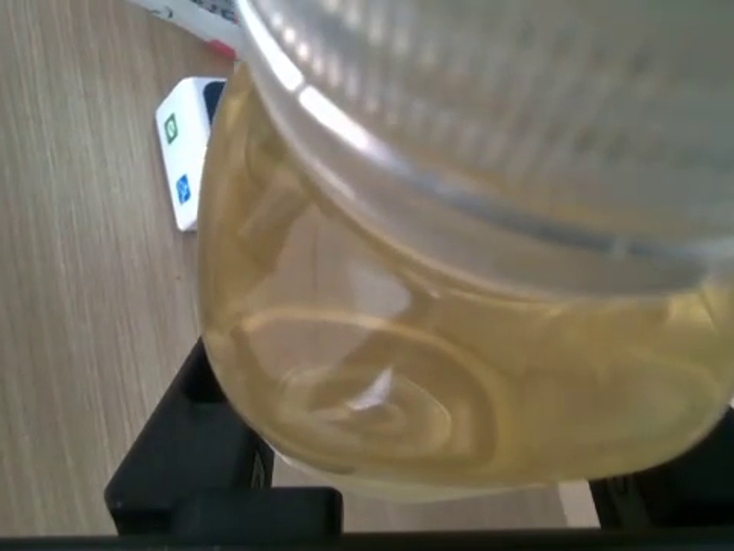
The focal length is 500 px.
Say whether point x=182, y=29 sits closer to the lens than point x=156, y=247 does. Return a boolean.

false

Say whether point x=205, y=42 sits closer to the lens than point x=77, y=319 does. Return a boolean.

false

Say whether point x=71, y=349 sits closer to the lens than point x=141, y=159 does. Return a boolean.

true

